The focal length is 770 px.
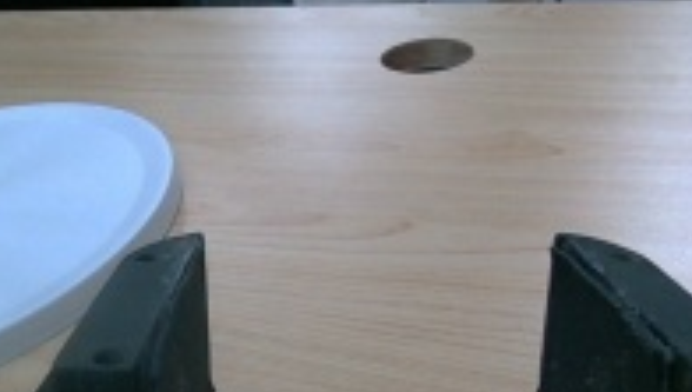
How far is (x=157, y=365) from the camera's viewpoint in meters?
0.08

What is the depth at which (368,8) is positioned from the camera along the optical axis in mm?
499

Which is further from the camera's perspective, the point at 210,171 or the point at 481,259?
the point at 210,171

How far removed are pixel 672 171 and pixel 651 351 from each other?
23.5cm

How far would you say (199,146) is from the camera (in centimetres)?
35.8

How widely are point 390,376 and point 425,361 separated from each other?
0.01 m

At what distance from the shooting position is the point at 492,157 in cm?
31.6

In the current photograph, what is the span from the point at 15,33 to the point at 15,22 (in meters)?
0.03

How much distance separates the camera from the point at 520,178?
299 mm

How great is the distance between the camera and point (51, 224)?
0.29 m

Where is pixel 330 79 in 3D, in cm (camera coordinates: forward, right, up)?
(40.8, -0.8, 6.0)

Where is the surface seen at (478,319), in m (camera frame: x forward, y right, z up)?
(0.230, 0.040, -0.038)

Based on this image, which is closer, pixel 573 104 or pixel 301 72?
pixel 573 104

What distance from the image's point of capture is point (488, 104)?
14.18 inches

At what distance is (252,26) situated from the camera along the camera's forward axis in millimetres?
499

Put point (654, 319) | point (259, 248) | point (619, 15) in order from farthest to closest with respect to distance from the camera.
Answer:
point (619, 15) > point (259, 248) > point (654, 319)

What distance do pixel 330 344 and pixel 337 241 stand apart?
5.5cm

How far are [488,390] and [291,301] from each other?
7.4 centimetres

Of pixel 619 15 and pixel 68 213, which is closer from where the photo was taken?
pixel 68 213

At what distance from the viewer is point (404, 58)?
1.386 feet

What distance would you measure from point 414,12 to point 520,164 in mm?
203

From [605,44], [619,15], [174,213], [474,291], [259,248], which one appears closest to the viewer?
[474,291]

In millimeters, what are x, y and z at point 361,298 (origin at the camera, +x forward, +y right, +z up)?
(246, 5, -33)
